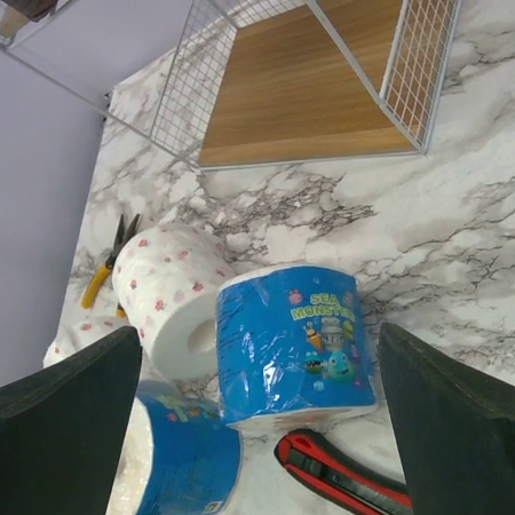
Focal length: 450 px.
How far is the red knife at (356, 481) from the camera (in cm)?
32.0
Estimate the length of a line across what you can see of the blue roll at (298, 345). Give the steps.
Physical span ~ 10.6 cm
Edges: (218, 354), (366, 339)
Span in pixels = sqrt((366 - 218)**2 + (354 - 339)**2) = 149 px
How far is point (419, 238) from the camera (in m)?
0.360
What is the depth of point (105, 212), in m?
0.711
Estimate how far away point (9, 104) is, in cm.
73.5
